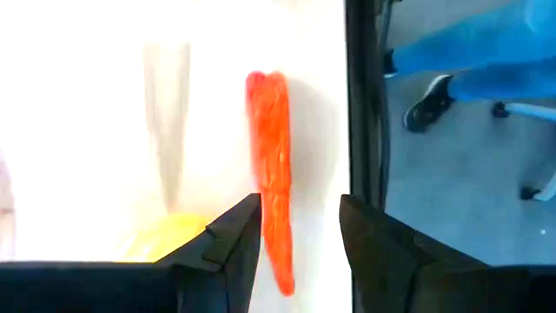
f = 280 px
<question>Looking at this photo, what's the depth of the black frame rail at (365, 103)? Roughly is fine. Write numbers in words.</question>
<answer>one hundred ninety-one millimetres</answer>
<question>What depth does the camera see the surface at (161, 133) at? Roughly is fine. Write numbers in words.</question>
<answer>one hundred seventy-six millimetres</answer>
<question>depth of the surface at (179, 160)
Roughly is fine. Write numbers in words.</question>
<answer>one hundred seventy-eight millimetres</answer>
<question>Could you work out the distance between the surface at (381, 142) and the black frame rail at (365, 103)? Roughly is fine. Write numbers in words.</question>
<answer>twenty-nine millimetres</answer>
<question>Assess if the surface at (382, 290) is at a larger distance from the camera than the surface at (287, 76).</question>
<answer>no</answer>
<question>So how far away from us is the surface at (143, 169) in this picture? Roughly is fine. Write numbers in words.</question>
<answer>one hundred seventy-five millimetres</answer>
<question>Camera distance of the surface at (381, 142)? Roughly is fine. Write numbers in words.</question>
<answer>one hundred ninety-five millimetres</answer>
